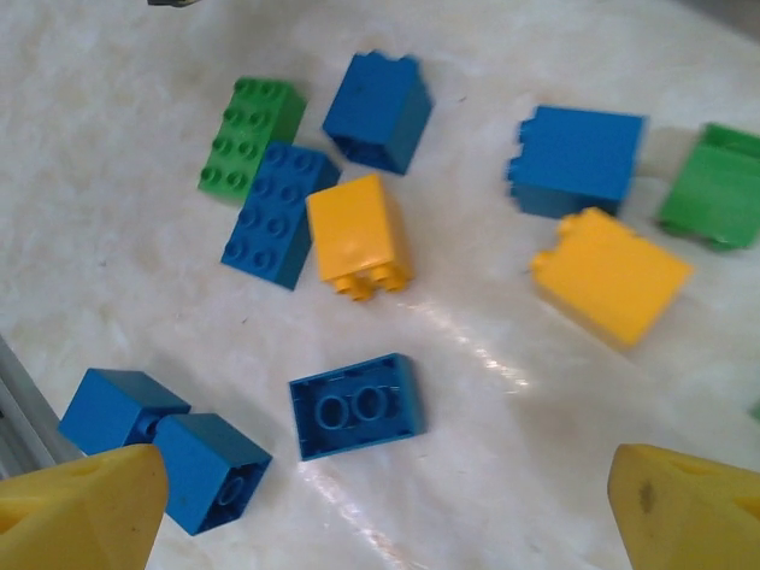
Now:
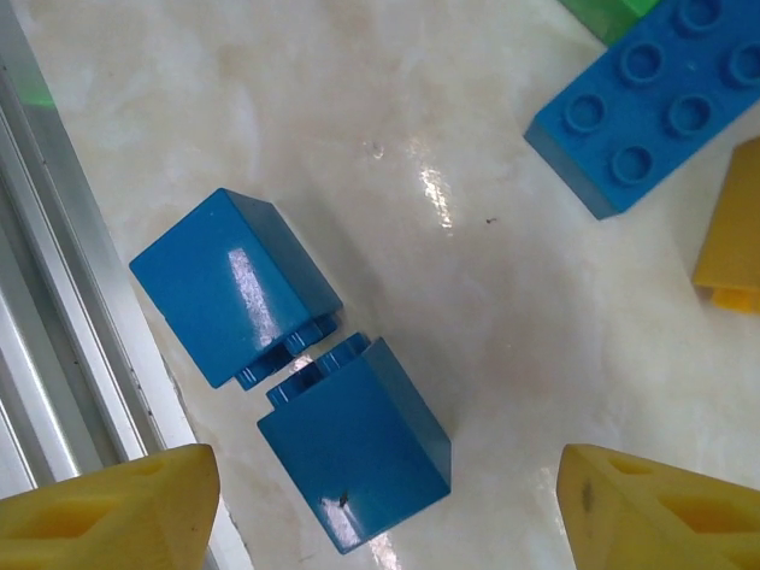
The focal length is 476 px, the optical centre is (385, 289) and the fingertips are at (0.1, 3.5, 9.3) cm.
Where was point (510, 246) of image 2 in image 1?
[258, 328]
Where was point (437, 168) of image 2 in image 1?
[211, 309]
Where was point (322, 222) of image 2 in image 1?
[167, 366]
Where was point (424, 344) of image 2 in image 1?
[238, 404]
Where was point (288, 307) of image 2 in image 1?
[131, 409]
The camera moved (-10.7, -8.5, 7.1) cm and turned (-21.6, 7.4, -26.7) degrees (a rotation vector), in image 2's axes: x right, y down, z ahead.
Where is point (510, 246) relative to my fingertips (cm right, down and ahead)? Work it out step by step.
Same point in image 1: (258, 328)
Lens distortion: small
Corrected for the turn = (258, 328) rotated by (21.6, -7.4, 26.7) degrees = (220, 62)
Disparity in x = 220 - 510 = -290 px
Pixels from centre = 220 - 385 = -165 px
Depth = (focal length * move right - pixels from centre * move ahead) / disparity = (476 * (-10.7) - (-165) * 7.1) / (-290) = (-5093.2 - (-1171.5)) / (-290) = -3921.7 / (-290) = 13.5 cm
Right of the camera = (x - centre x) * depth / focal length = (510 - 385) * 13.5 / 476 = 3.5 cm
Down from the camera = (y - centre y) * depth / focal length = (246 - 289) * 13.5 / 476 = -1.2 cm
From the fingertips = (right, down, depth) - fingertips = (3.5, -1.2, 13.5) - (0.1, 3.5, 9.3) = (3.4, -4.7, 4.2) cm
Is that point where the fingertips would close? no
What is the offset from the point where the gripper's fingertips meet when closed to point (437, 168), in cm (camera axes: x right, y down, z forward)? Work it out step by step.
Same point in image 1: (211, 309)
Lens distortion: small
Corrected for the turn = (211, 309) rotated by (21.6, -7.4, 26.7) degrees = (175, 13)
Disparity in x = 175 - 437 = -262 px
Pixels from centre = 175 - 385 = -210 px
Depth = (focal length * move right - pixels from centre * move ahead) / disparity = (476 * (-10.7) - (-210) * 7.1) / (-262) = (-5093.2 - (-1491)) / (-262) = -3602.2 / (-262) = 13.7 cm
Right of the camera = (x - centre x) * depth / focal length = (437 - 385) * 13.7 / 476 = 1.5 cm
Down from the camera = (y - centre y) * depth / focal length = (168 - 289) * 13.7 / 476 = -3.5 cm
From the fingertips = (right, down, depth) - fingertips = (1.5, -3.5, 13.7) - (0.1, 3.5, 9.3) = (1.4, -7.0, 4.4) cm
Is that point where the fingertips would close? no
